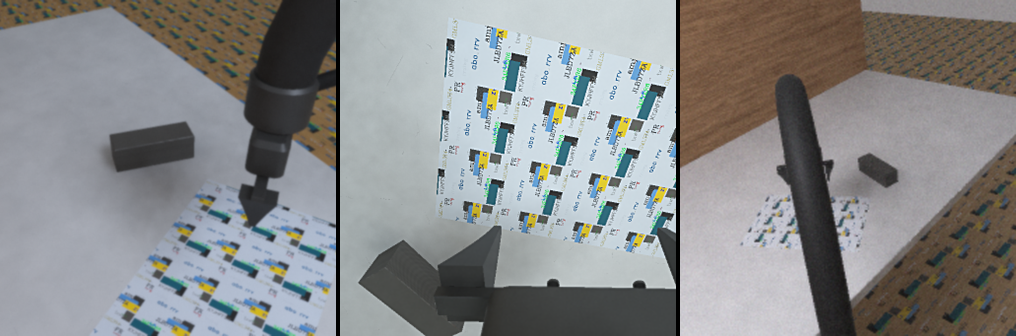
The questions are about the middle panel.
Operator: What horizontal-and-vertical displacement aligns the gripper with the sheet of paper? In inches, please. Tell me briefly.
Robot: 0.7 inches right and 0.5 inches up.
Operator: From the fingertips, how would one move along the gripper's axes to arrive at the block? In inches, please. Tell me briefly.
Robot: 6.6 inches left, 5.9 inches down and 3.4 inches forward, relative to the hand.
Operator: I'd like the distance from the camera to the sheet of paper. In inches, please. Tell me briefly.
Robot: It's roughly 10.7 inches from the lens.
